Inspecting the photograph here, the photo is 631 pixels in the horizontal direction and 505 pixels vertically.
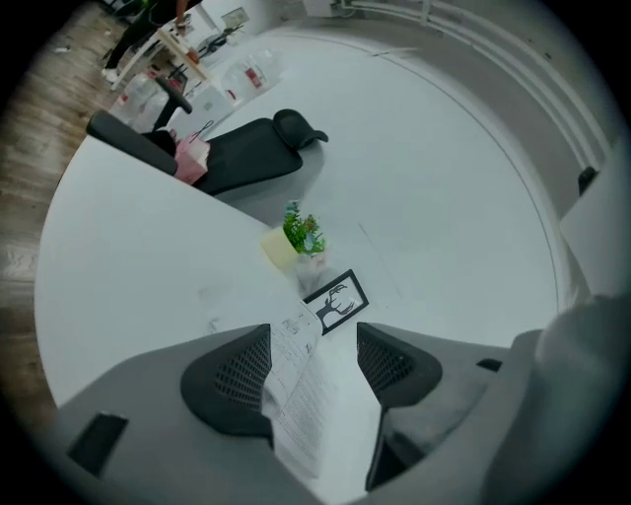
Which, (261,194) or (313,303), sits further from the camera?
(261,194)

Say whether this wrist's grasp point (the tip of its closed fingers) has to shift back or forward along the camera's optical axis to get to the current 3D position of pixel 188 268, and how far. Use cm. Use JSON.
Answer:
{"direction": "forward", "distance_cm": 6.0}

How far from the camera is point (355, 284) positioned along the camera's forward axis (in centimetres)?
48.8

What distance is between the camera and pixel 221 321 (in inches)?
6.90

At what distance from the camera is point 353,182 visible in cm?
56.7

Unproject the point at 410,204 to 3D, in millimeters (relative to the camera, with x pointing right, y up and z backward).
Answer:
(377, 188, -511)

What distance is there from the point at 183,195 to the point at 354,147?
0.67 m

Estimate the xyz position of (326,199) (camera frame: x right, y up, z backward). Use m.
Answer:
(0.050, 0.215, -0.584)

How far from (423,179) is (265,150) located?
0.66 meters

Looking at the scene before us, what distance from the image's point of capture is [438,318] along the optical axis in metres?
0.45

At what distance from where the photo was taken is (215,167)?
465mm

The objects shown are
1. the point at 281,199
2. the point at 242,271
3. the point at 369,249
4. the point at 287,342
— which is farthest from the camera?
the point at 281,199

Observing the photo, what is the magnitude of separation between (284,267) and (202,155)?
534 millimetres

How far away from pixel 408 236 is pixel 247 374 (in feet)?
1.98

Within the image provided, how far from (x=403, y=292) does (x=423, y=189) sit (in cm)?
42.0

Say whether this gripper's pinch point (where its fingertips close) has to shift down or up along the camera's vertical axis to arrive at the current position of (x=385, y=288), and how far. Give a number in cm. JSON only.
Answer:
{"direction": "down", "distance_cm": 7.8}

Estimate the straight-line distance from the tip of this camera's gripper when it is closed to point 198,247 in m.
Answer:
0.23

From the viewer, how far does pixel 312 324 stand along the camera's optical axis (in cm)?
31.4

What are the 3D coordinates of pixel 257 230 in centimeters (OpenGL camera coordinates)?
(-17.8, 7.0, -44.8)

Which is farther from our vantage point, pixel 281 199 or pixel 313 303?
pixel 281 199

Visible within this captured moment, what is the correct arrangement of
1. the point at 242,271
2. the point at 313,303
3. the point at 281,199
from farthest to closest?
the point at 281,199 → the point at 313,303 → the point at 242,271

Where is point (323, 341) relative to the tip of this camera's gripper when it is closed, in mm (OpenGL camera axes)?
(25, -264, -373)

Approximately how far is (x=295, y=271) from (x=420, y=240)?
49.8 centimetres

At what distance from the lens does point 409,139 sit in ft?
1.73

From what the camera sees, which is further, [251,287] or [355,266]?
[355,266]

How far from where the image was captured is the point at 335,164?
0.59 m

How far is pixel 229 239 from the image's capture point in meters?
0.29
